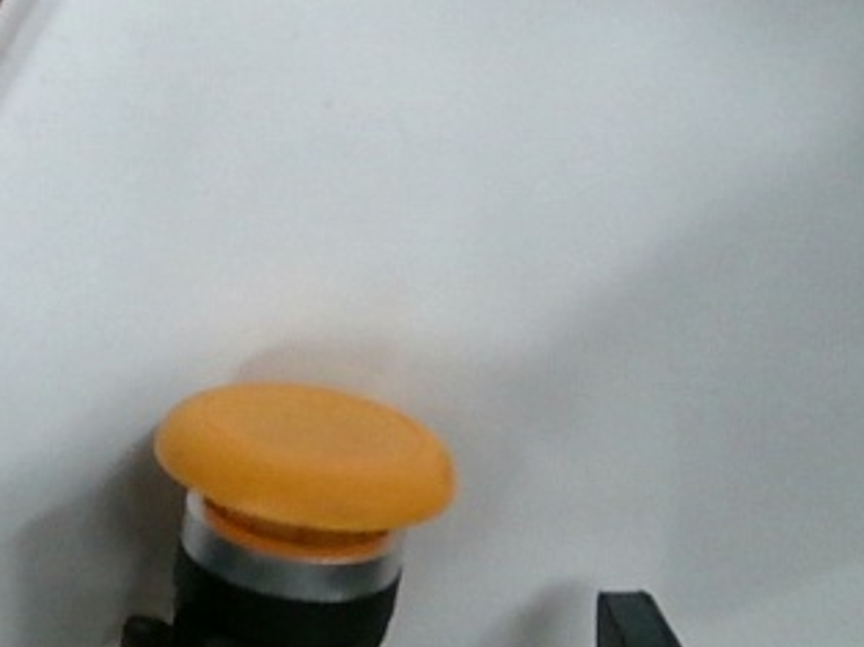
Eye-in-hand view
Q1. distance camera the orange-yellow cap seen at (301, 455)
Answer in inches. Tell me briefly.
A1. Seen from the camera, the orange-yellow cap seen at (301, 455) lies at a depth of 5.4in.

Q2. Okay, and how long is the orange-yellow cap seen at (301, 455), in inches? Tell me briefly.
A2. Judging from the image, the orange-yellow cap seen at (301, 455) is about 1.5in long.

